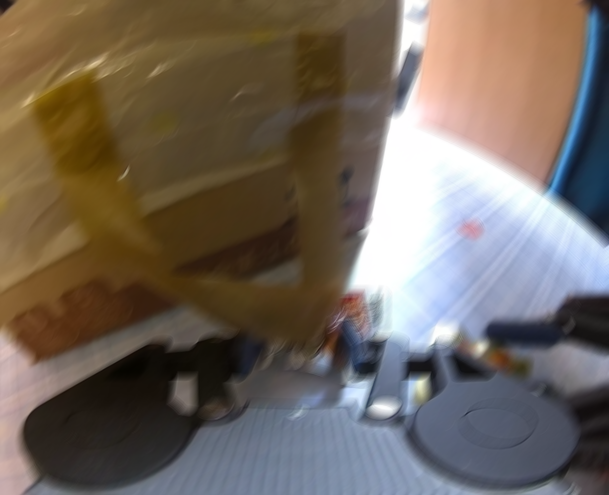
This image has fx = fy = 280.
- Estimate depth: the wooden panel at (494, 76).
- It's about 12.5 inches away.
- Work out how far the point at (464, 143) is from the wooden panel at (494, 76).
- That's roughly 5.9 inches.
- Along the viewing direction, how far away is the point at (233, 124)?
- Looks like 4.7 inches.
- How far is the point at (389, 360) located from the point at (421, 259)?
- That's roughly 6.5 inches.
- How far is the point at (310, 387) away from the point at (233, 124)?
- The distance is about 5.8 inches.
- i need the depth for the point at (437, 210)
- Maybe 10.9 inches.
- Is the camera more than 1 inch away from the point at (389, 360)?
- yes
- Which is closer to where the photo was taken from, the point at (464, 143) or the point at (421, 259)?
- The point at (421, 259) is closer.
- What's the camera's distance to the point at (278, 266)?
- 8.3 inches from the camera.
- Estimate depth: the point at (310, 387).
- That's 6.1 inches.
